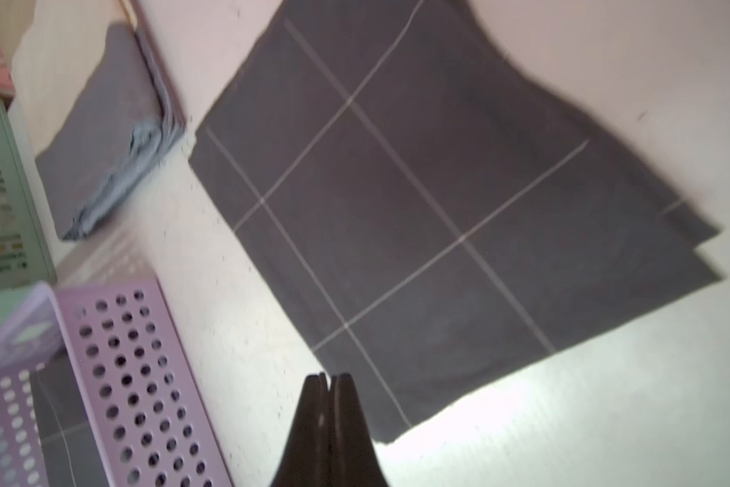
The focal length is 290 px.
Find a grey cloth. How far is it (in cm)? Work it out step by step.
Pixel: (455, 228)
Opposite edges: (272, 291), (551, 94)
Size in the image = sqrt((551 - 272)^2 + (291 - 94)^2) = 342 px
Physical size: about 20.1 cm
Distance from the camera = focal length * physical size / size in the image = 290 * 20.1 / 342 = 17.0 cm
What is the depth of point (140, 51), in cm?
24.9
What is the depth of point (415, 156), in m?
0.168
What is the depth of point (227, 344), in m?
0.250
